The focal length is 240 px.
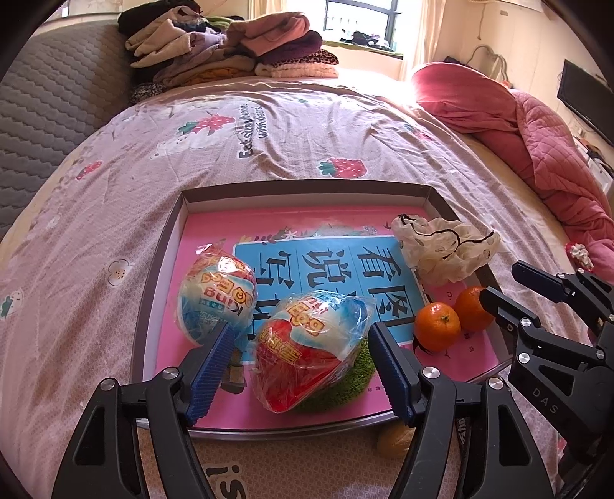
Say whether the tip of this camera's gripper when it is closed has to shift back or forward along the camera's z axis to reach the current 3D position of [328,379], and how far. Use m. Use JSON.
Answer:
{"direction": "back", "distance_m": 0.019}

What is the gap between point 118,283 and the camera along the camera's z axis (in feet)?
0.581

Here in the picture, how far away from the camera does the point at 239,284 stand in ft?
0.464

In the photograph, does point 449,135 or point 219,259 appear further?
point 449,135

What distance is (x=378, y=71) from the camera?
6.326ft

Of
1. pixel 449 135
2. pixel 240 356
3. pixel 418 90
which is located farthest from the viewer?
pixel 418 90

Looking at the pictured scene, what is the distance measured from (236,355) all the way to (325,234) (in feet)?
0.453

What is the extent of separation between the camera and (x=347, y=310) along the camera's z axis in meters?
0.121

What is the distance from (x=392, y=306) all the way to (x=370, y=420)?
0.100 meters

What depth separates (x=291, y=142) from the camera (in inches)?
13.59

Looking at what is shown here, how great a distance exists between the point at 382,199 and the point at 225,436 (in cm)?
27.3

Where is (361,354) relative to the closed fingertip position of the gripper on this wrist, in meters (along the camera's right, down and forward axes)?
(0.036, 0.022, 0.006)

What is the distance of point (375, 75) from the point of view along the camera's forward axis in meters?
1.002

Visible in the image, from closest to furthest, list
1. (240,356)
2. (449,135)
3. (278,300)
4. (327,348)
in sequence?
(327,348), (240,356), (278,300), (449,135)

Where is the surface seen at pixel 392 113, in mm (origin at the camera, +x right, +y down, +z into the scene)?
(214, -362, 458)

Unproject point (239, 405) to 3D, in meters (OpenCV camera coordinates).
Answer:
(-0.042, 0.095, 0.133)

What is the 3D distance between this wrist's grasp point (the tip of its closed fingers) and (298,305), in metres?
0.016

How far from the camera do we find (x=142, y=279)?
0.186 metres

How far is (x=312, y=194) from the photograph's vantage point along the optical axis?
0.250 m

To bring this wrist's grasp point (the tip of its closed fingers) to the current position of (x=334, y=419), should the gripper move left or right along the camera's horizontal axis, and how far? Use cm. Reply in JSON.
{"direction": "right", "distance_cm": 2.1}

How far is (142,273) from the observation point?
0.189m

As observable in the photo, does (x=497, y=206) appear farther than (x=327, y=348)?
Yes

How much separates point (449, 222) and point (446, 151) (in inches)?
12.73

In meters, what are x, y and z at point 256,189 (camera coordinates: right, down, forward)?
(-0.049, -0.078, 0.239)

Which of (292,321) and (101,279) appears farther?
(101,279)

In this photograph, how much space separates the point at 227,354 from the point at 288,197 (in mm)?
184

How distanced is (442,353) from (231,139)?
1.326ft
